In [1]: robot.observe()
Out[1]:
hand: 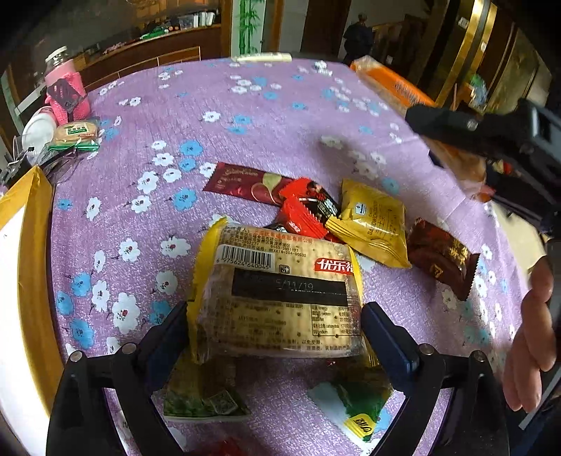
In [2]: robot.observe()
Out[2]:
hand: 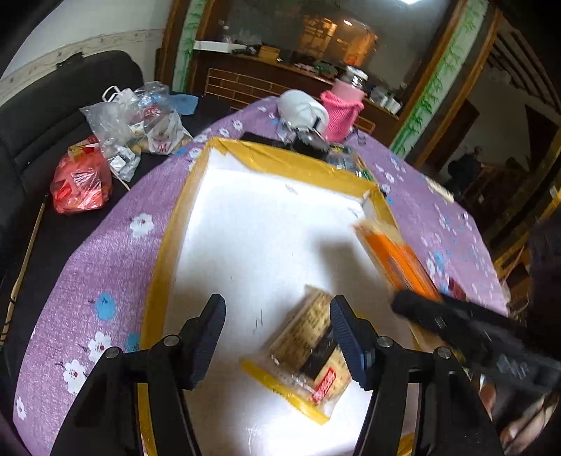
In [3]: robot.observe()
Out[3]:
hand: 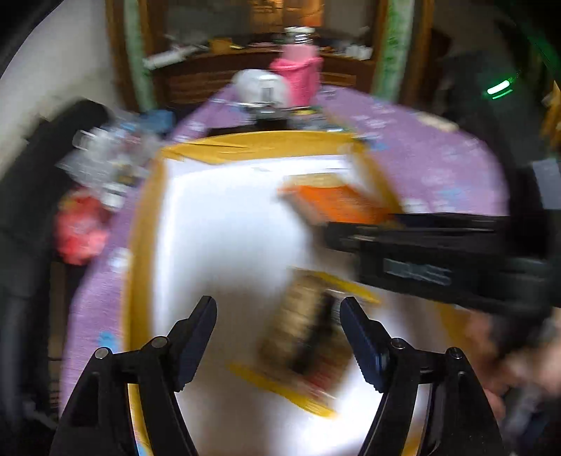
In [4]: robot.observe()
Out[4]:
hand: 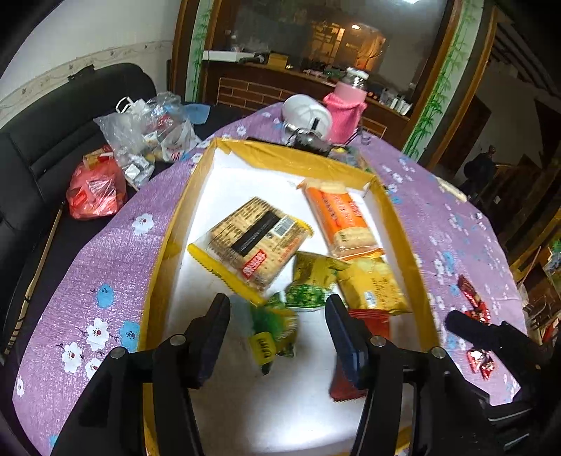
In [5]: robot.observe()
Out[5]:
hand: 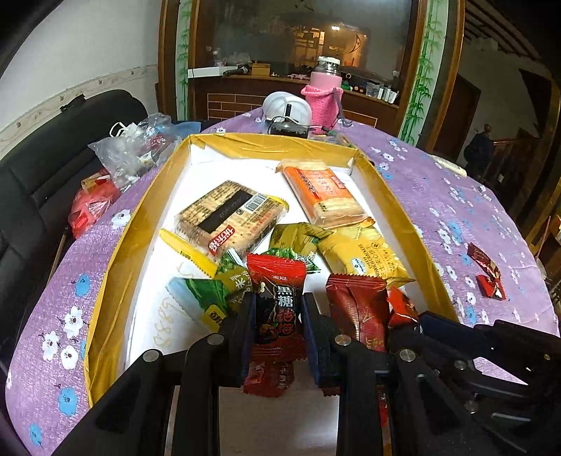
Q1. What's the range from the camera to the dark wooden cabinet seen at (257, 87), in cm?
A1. ~94.5 centimeters.

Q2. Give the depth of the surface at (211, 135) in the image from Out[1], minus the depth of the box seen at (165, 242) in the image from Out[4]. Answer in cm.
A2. 7.1 centimeters.

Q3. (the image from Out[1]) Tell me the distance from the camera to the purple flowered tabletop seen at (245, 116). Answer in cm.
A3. ~23.5 centimeters.

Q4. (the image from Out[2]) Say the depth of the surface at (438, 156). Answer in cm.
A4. ~339.1 centimeters.

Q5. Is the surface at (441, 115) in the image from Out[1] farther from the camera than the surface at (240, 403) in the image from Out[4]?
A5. No.

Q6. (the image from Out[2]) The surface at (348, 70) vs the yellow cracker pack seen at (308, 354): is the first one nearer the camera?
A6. No.

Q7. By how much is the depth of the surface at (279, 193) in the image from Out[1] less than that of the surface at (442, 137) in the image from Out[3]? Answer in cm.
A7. 22.0 centimeters.

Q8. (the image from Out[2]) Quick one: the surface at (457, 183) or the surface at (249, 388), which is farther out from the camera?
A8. The surface at (457, 183).

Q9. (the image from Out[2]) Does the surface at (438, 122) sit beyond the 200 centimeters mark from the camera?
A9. No.

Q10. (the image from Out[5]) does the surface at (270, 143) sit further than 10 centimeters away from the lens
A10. Yes.

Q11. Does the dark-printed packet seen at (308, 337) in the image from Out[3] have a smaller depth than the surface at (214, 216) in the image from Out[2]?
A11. Yes.

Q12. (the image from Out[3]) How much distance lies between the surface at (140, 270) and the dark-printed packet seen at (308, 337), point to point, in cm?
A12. ~13.4 centimeters.

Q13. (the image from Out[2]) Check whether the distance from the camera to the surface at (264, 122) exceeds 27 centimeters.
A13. Yes.

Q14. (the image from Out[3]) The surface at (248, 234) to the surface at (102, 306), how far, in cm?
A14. ~15.5 centimeters.

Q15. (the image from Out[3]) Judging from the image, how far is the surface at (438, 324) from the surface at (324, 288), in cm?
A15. ~11.8 centimeters.

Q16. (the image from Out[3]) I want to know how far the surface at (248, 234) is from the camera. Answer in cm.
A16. ~19.0 centimeters.

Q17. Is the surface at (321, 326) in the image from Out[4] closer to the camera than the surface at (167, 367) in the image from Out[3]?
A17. No.

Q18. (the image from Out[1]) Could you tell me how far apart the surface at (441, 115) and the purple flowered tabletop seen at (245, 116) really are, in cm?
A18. ~22.6 centimeters.

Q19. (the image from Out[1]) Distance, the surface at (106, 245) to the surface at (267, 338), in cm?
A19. ~14.4 centimeters.

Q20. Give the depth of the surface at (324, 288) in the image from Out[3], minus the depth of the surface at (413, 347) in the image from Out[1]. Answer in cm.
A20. 10.0 centimeters.

